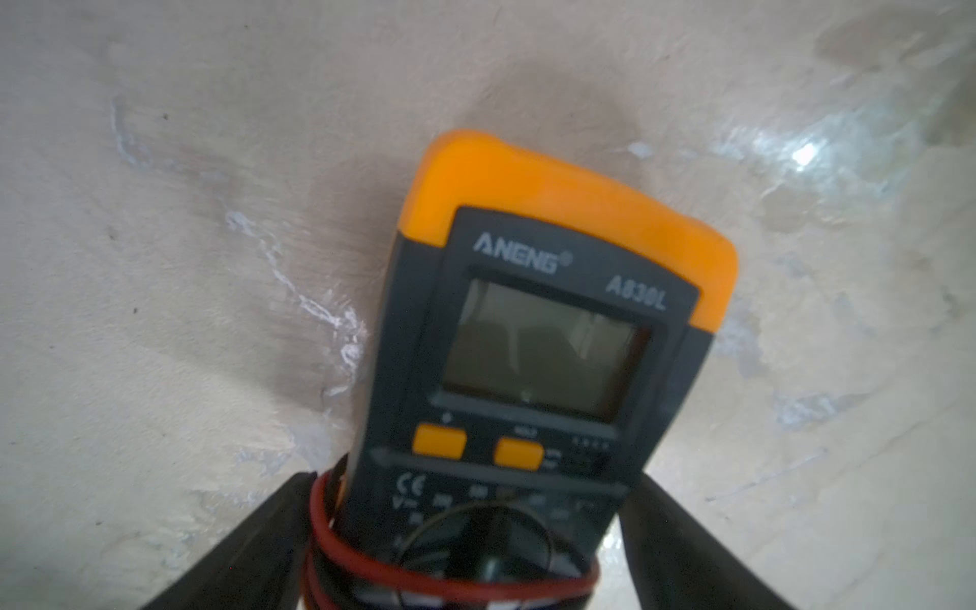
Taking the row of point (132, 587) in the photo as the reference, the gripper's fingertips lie above it.
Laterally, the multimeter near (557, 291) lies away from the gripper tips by 0.015 m right.
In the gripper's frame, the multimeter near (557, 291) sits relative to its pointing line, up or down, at 0.061 m up.
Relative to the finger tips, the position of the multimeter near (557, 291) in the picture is higher.
